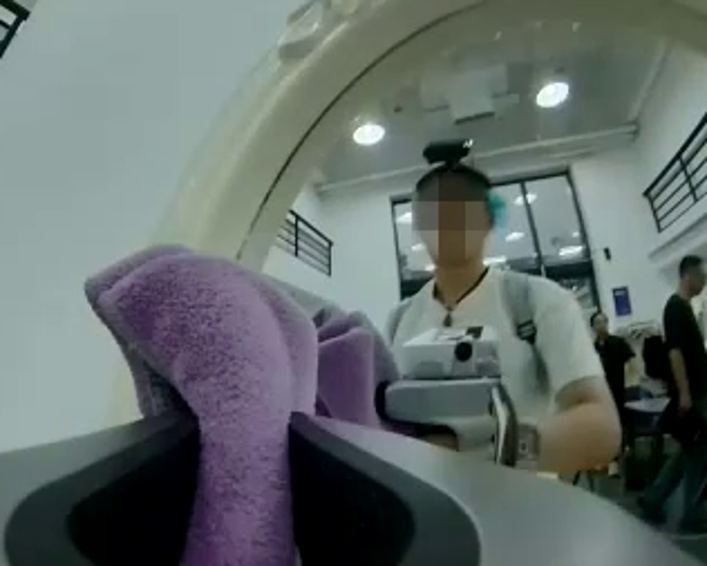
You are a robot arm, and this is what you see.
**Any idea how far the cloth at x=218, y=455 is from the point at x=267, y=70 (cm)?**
about 20.5cm

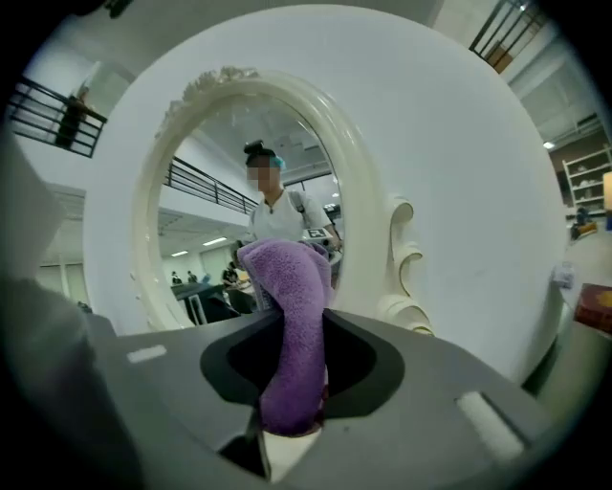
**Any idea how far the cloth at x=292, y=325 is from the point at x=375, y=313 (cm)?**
about 12.9cm

